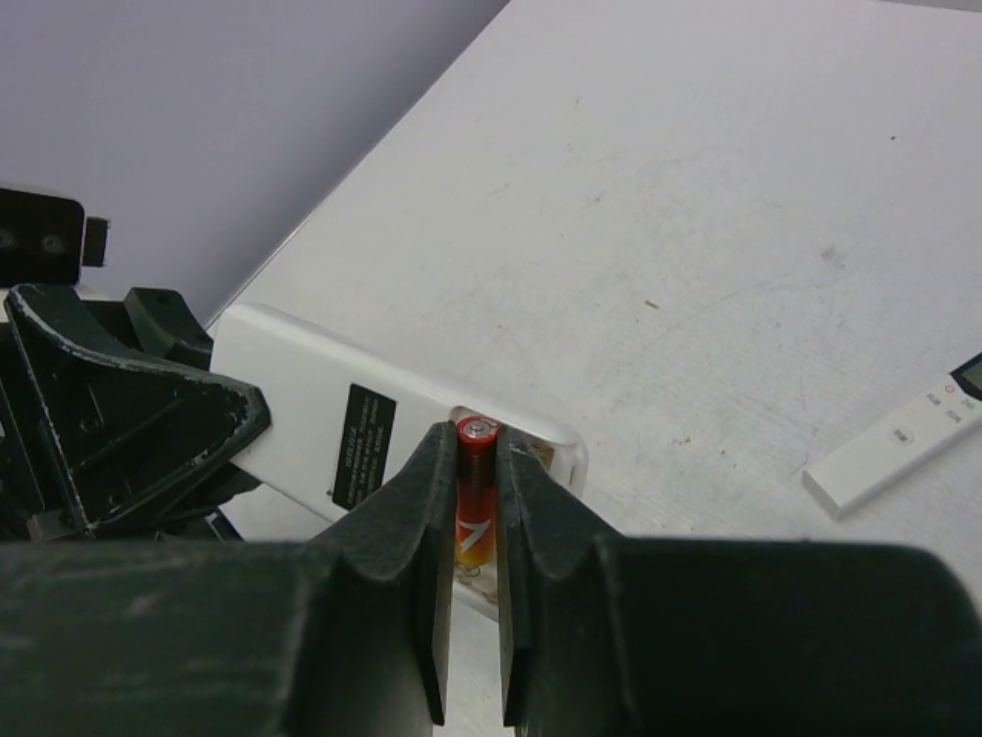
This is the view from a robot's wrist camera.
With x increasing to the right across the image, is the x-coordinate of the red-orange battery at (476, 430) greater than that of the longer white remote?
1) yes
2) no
2
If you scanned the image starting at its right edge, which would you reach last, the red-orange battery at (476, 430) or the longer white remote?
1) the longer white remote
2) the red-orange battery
2
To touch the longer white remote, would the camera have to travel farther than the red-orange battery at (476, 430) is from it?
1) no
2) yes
2
